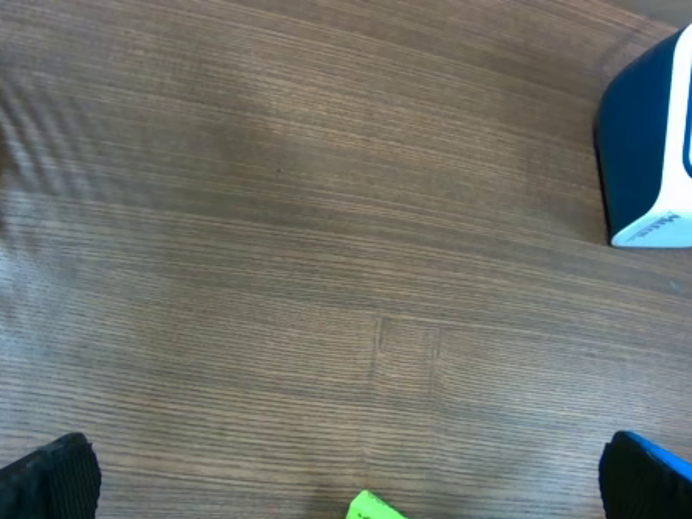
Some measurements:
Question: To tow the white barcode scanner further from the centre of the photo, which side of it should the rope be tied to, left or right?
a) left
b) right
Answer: b

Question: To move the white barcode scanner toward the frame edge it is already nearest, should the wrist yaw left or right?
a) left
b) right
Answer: a

